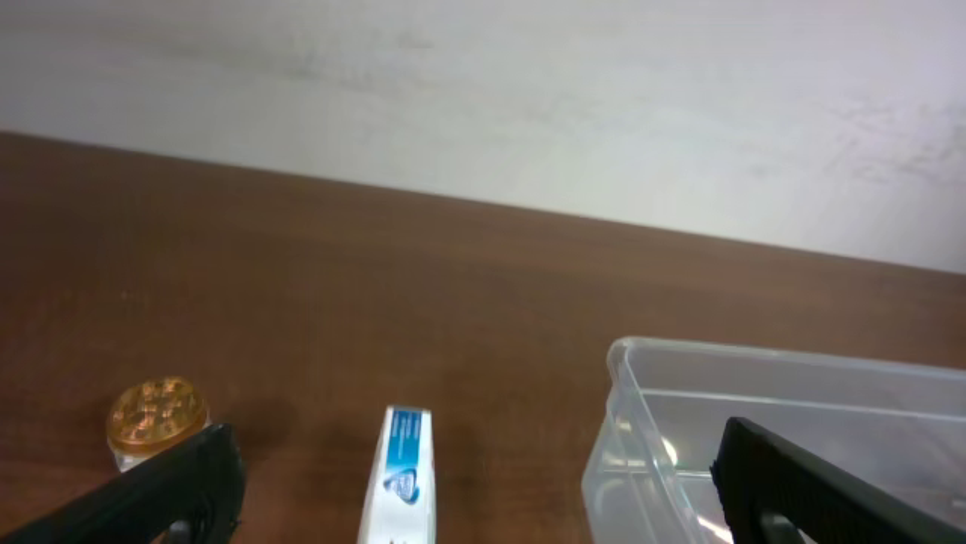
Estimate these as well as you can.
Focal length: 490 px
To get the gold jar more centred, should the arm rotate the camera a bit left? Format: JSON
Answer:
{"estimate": "yes"}
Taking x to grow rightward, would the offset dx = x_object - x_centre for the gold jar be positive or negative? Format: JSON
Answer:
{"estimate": "negative"}
